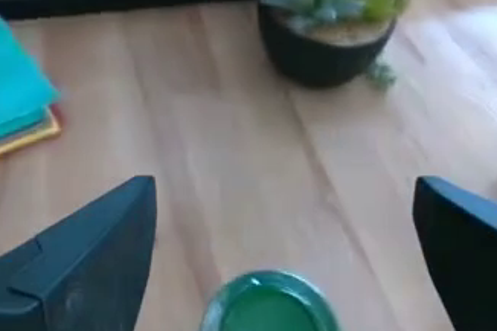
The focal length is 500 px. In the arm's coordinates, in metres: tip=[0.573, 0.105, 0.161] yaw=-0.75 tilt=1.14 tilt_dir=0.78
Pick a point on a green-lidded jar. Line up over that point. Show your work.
Green-lidded jar: at (275, 327)
Going straight down, the gripper lands at: (254, 313)
Offset right in the picture ~ 0.006 m
Offset up in the picture ~ -0.004 m
Picture right, in the arm's axes = (cos(yaw), sin(yaw)) = (cos(-0.75), sin(-0.75)) = (0.732, -0.682)
Picture up, in the arm's axes = (-sin(yaw), cos(yaw)) = (0.682, 0.732)
Move = offset right * picture right + offset up * picture up = 0.006 * (0.732, -0.682) + (-0.004) * (0.682, 0.732) = (0.002, -0.007) m
Goal = tip + move = (0.573, 0.105) + (0.002, -0.007) = (0.575, 0.098) m
Length of the move = sqrt(0.002**2 + (-0.007)**2) = 0.007 m
Lined up to begin with (within 0.02 m)? 0.007 < 0.02, so yes
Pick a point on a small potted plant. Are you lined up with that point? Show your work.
Small potted plant: at (320, 9)
Going straight down, the gripper lands at: (254, 313)
Offset right in the picture ~ 0.051 m
Offset up in the picture ~ 0.217 m
Picture right, in the arm's axes = (cos(yaw), sin(yaw)) = (cos(-0.75), sin(-0.75)) = (0.732, -0.682)
Picture up, in the arm's axes = (-sin(yaw), cos(yaw)) = (0.682, 0.732)
Move = offset right * picture right + offset up * picture up = 0.051 * (0.732, -0.682) + 0.217 * (0.682, 0.732) = (0.185, 0.124) m
Goal = tip + move = (0.573, 0.105) + (0.185, 0.124) = (0.758, 0.229) m
Length of the move = sqrt(0.185**2 + 0.124**2) = 0.223 m
Lined up (within 0.02 m)? 0.223 >= 0.02, so no
